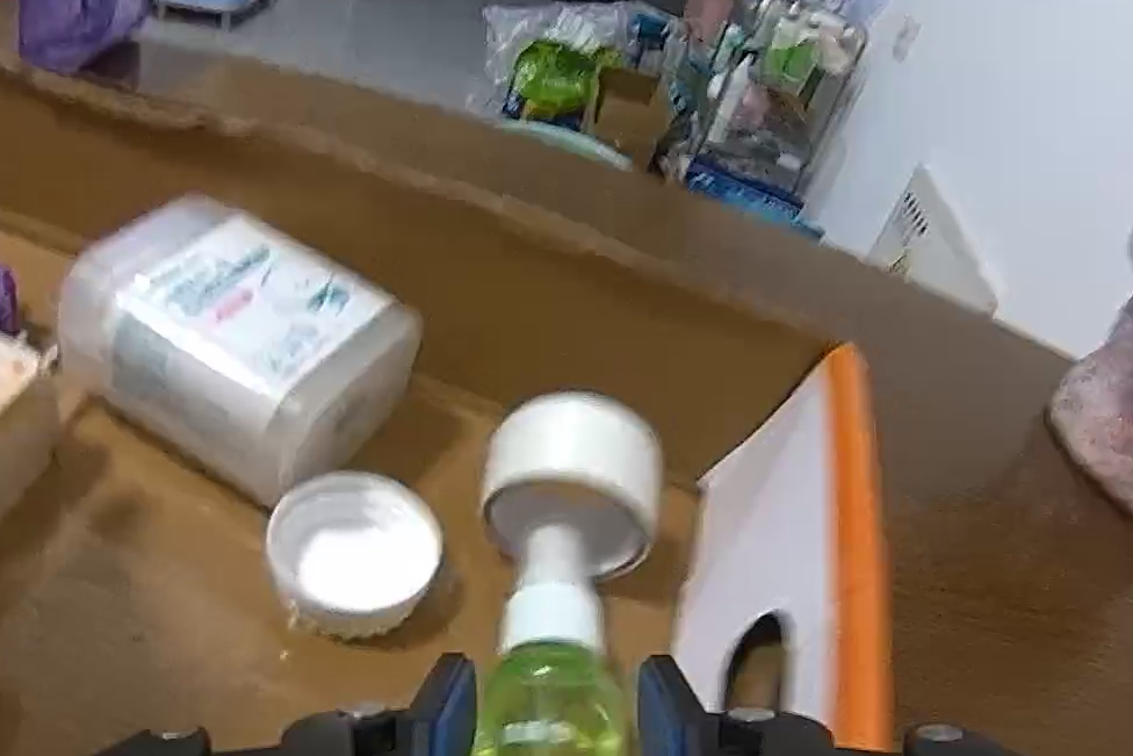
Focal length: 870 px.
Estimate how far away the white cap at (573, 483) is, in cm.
20.9
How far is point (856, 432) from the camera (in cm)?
19.7
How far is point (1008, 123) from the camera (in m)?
0.986
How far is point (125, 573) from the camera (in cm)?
19.0
